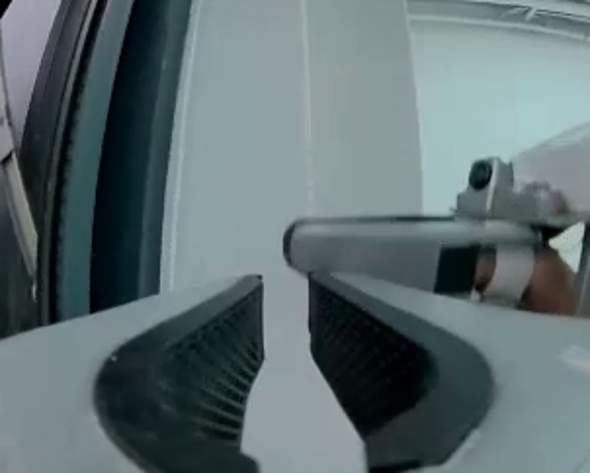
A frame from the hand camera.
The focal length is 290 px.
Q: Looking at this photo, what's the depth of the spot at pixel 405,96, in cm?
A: 22.9 cm
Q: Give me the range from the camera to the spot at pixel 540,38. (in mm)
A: 1482 mm
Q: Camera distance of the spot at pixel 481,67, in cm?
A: 156.6 cm
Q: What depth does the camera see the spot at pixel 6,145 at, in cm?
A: 19.9 cm
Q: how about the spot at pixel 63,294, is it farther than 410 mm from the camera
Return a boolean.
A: false
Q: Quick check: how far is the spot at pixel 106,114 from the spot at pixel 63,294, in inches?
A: 5.7 in
